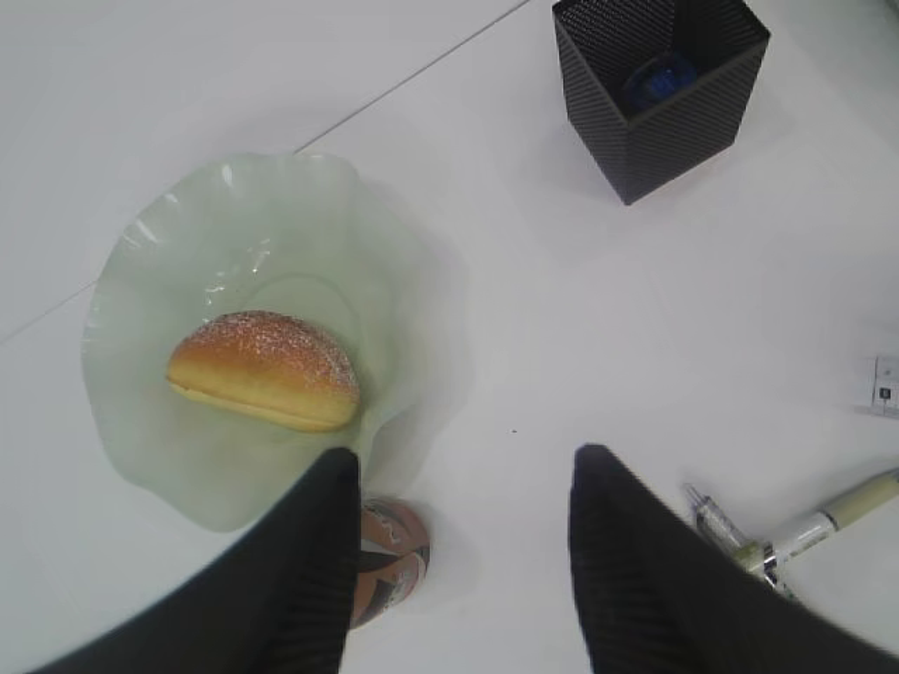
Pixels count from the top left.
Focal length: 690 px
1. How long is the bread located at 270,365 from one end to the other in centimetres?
~10.4 centimetres
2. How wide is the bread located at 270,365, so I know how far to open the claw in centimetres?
~5.7 centimetres
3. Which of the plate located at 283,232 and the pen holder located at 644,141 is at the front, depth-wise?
The pen holder
